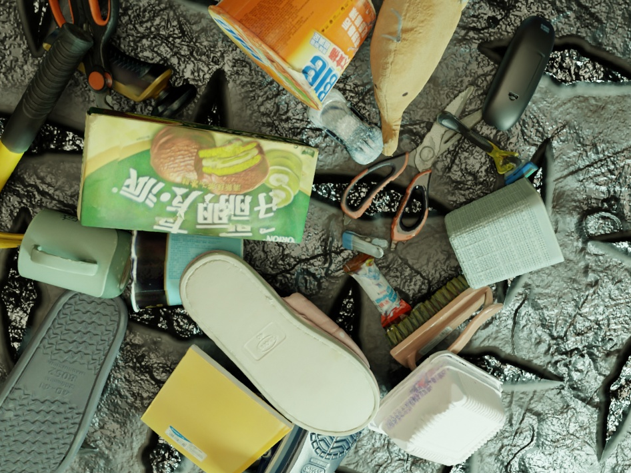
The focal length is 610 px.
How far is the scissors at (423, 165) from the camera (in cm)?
74.0
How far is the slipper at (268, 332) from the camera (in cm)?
68.9
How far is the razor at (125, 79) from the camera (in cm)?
67.4
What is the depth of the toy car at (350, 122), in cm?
71.2
